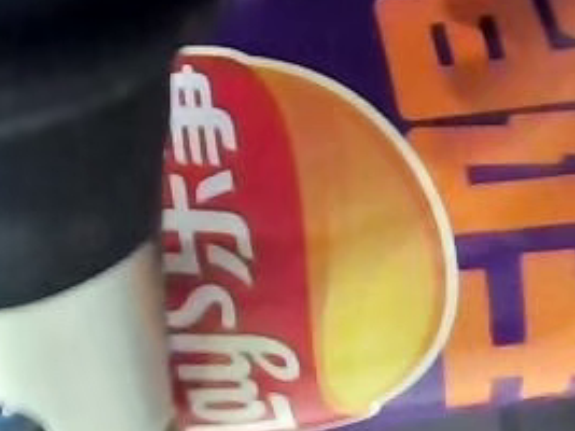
viewer distance to the point at 220,72 ... 0.083 m
distance from the point at 220,72 to the point at 106,309 ... 0.034 m
the point at 199,52 depth from viewpoint ... 0.083 m
the point at 147,412 depth estimate ... 0.077 m
viewer distance to the point at 313,412 ... 0.096 m
estimated depth of the point at 106,309 ... 0.067 m
